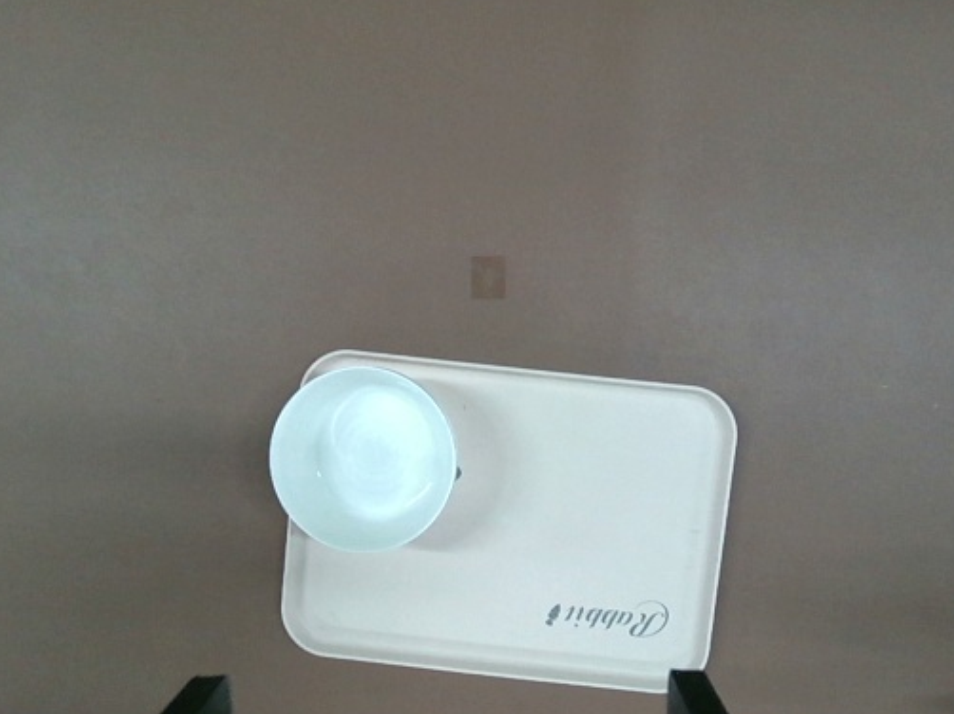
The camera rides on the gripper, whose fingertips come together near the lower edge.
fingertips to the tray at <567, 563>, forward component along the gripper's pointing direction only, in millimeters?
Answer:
about 356mm
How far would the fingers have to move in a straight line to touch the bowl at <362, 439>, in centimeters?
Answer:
about 35.4cm
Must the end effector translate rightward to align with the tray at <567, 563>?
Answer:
yep
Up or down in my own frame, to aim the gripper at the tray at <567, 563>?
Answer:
down
